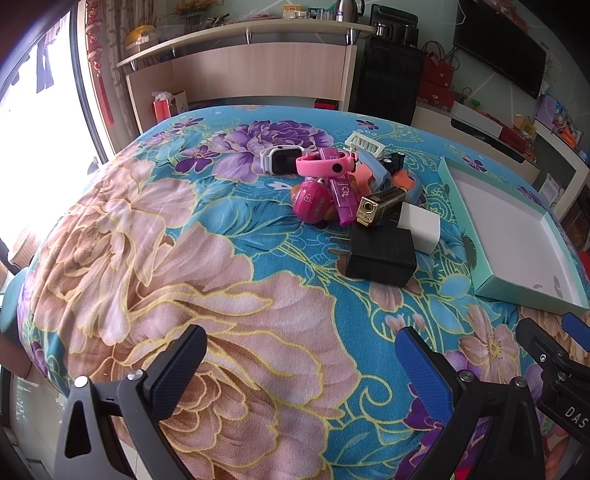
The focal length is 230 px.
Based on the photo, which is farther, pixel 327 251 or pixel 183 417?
pixel 327 251

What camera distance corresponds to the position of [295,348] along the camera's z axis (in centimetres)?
13.9

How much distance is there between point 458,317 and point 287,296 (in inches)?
5.65

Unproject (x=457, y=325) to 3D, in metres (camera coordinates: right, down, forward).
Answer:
(0.129, 0.053, 0.147)

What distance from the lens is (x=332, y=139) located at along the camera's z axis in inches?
12.62

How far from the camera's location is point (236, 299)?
0.158 metres

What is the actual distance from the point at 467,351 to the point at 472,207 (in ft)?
0.716

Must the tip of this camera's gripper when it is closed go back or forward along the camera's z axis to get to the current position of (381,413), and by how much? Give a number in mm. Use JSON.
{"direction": "back", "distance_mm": 18}

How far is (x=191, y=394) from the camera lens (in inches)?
4.57

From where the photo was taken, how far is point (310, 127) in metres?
0.348

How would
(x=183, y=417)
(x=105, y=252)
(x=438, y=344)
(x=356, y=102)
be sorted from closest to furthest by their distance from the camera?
(x=183, y=417), (x=438, y=344), (x=105, y=252), (x=356, y=102)

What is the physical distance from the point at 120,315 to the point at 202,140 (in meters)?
0.293

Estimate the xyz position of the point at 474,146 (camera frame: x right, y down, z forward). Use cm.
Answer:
(118.0, -77.3, 104.1)

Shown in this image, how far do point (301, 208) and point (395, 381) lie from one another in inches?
5.94

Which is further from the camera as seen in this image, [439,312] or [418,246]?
[418,246]

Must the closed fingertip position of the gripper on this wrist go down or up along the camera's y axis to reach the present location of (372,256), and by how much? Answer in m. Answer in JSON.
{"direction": "up", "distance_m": 0.038}

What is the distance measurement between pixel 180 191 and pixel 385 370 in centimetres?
26.6

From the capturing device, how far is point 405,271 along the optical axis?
0.155 metres

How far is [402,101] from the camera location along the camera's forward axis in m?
0.962

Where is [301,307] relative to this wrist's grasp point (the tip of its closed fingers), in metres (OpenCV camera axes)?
(0.002, -0.002, 0.025)

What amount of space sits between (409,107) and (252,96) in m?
1.017

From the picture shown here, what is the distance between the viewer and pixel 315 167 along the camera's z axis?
7.30 inches

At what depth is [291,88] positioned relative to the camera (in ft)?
3.775

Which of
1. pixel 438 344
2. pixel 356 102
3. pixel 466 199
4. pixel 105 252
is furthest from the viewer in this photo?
pixel 356 102

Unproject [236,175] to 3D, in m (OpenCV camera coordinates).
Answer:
(-0.075, -0.100, 0.248)

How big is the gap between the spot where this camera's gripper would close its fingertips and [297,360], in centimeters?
2.9

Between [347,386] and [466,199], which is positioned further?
[466,199]
